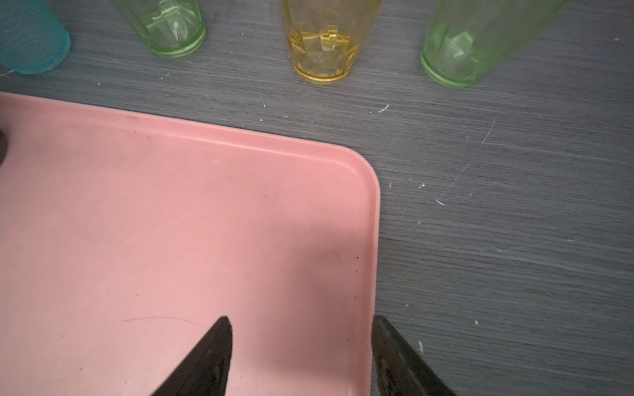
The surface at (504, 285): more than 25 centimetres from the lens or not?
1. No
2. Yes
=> 1
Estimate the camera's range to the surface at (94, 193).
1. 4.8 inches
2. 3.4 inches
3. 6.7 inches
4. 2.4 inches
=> 3
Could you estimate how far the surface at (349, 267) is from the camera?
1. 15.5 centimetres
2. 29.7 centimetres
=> 1
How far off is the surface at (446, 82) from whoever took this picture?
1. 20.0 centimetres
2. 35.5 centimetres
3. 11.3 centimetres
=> 1
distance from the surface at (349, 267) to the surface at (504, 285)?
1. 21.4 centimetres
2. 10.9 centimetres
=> 2
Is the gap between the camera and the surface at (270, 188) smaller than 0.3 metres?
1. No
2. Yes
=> 2
